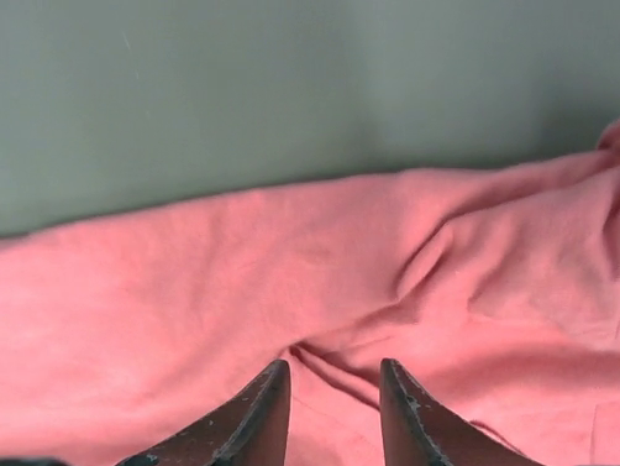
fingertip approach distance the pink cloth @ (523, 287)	0.024 m
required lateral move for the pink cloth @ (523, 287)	right
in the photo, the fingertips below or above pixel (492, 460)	above
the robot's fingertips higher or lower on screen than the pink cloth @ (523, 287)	lower
